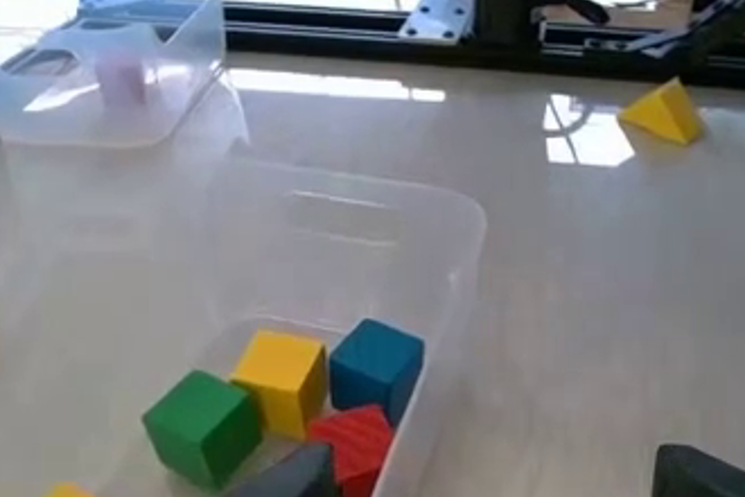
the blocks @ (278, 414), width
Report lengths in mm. About 39 mm, judging by the image.
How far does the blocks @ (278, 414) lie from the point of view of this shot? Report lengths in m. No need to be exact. 0.29 m, roughly.
